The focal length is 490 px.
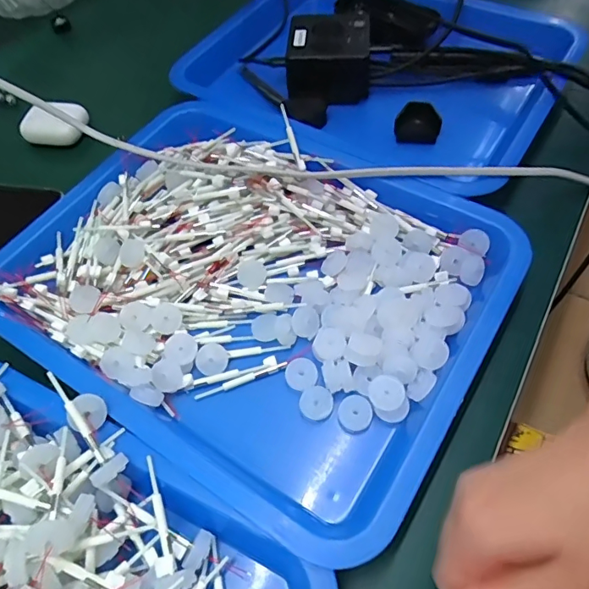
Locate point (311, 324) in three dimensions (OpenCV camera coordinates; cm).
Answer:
(1.2, 2.0, 32.8)

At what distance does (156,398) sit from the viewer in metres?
0.304

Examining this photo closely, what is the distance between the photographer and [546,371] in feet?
3.169

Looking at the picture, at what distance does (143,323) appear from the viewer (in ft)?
1.091

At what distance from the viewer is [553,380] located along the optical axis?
3.171 feet

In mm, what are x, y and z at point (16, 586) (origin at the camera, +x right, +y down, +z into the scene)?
(-129, 136, 225)

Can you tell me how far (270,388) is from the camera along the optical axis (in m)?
0.316

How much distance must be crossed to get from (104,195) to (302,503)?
27.5 centimetres

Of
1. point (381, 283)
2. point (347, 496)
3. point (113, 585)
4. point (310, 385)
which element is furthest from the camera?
point (381, 283)

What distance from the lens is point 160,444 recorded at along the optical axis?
27.4 centimetres

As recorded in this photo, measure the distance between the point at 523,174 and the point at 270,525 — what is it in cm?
30.3

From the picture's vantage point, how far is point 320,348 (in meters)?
0.318

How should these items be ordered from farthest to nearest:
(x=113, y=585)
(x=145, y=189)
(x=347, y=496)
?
(x=145, y=189) → (x=347, y=496) → (x=113, y=585)

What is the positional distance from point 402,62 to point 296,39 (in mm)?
109

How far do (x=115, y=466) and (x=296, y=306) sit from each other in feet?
0.483

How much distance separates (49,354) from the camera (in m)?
0.309

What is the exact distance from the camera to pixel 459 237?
359 mm

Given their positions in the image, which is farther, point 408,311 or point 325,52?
point 325,52

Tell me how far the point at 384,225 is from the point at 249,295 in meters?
0.115

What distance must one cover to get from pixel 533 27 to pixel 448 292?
0.350m

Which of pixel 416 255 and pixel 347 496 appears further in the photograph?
pixel 416 255

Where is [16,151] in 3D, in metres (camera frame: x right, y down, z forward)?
(-0.264, -0.136, 0.459)

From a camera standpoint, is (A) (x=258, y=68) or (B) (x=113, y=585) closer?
(B) (x=113, y=585)
